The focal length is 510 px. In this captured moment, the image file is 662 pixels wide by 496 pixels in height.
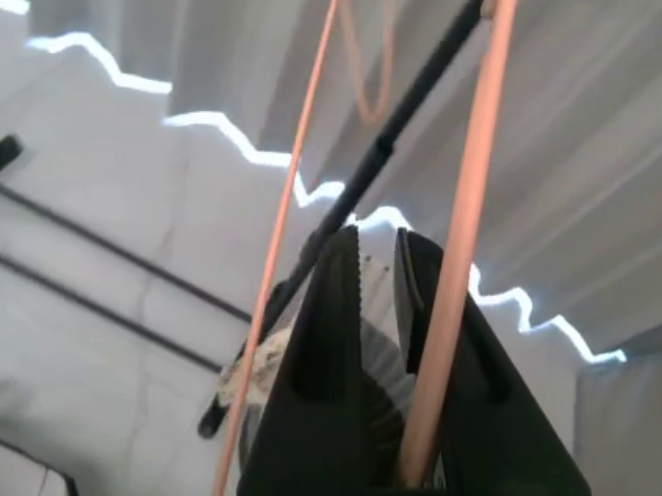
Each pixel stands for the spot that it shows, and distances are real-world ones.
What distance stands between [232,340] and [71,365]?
1.099ft

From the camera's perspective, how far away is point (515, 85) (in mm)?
1051

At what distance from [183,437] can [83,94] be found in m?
0.92

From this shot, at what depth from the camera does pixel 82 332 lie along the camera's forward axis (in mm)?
1061

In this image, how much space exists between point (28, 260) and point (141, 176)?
33.5 centimetres

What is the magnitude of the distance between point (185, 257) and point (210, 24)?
561mm

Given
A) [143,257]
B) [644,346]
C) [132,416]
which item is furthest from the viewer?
[644,346]

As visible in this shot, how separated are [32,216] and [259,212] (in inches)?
20.85

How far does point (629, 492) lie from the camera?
117.3 centimetres

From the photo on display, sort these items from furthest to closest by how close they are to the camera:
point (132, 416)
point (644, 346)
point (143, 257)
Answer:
point (644, 346)
point (143, 257)
point (132, 416)

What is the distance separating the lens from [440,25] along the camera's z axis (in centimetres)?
102.6

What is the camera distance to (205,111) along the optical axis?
142.4 centimetres

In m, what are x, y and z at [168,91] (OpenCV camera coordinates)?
(-0.450, -0.434, 1.413)

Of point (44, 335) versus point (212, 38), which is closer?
point (44, 335)

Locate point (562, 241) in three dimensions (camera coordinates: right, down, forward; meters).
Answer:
(0.595, -0.016, 1.288)

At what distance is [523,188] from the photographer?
1232 mm

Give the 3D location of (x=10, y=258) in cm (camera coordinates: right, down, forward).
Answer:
(-68.5, 2.3, 107.9)

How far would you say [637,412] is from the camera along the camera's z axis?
50.46 inches

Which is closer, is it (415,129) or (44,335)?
(44,335)

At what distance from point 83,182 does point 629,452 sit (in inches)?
59.28

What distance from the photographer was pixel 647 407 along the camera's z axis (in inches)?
50.01

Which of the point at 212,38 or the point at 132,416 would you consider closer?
the point at 132,416

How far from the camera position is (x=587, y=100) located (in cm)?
102.3
